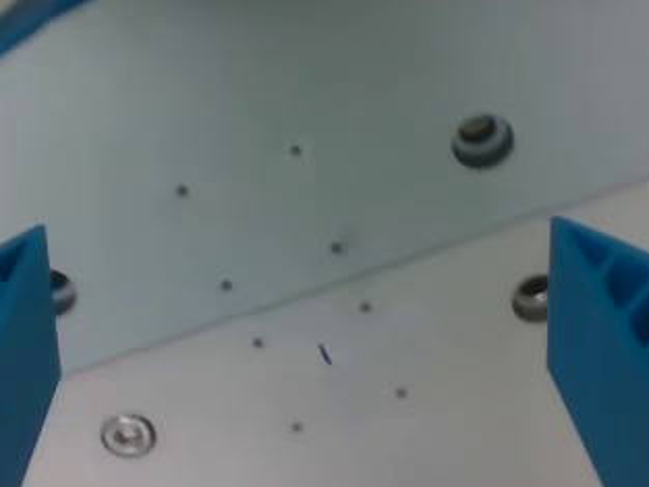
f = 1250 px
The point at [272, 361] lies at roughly 40.8 cm from the camera.
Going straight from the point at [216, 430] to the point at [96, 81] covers 13.2 cm.
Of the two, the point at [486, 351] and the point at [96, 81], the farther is the point at [486, 351].
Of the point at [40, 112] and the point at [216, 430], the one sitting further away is the point at [216, 430].
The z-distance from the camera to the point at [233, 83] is 35.5 cm.
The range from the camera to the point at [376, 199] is 37.9 cm.
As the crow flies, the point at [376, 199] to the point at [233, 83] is 5.8 cm.
